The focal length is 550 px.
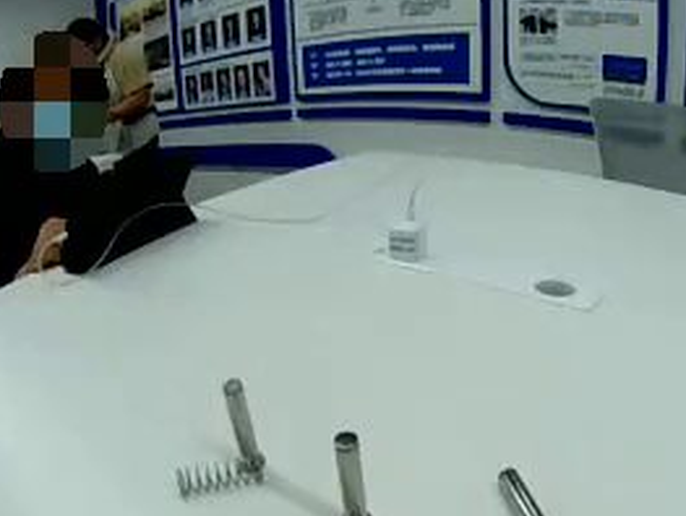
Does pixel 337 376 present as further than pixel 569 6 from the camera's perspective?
No

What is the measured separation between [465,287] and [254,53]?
3059mm

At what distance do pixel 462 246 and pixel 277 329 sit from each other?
0.272 meters

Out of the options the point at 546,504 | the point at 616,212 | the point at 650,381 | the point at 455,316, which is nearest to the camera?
the point at 546,504

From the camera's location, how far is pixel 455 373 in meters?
0.387

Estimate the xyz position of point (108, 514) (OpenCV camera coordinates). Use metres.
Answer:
(-0.146, 0.143, 0.279)

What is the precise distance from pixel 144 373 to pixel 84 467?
118mm

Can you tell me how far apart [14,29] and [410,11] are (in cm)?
353.3

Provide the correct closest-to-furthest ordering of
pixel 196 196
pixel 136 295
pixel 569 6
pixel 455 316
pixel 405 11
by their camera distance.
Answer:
pixel 455 316 < pixel 136 295 < pixel 569 6 < pixel 405 11 < pixel 196 196

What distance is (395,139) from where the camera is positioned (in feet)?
9.130

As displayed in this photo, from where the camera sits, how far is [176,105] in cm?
393.0

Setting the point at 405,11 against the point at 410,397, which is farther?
the point at 405,11

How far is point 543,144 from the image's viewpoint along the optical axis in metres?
2.254

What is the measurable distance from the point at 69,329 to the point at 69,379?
11.9cm

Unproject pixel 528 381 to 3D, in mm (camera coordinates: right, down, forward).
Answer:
(132, 87, 368)

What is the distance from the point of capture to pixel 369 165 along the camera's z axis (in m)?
1.190

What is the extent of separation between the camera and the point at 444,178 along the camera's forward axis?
1026 millimetres

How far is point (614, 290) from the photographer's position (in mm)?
506

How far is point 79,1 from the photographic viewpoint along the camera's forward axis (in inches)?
165.35

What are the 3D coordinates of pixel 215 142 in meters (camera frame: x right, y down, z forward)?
(-0.908, -0.841, 3.770)

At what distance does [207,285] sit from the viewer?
1.992 ft

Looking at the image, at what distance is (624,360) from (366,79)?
259.0 cm

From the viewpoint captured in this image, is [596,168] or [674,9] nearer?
[674,9]
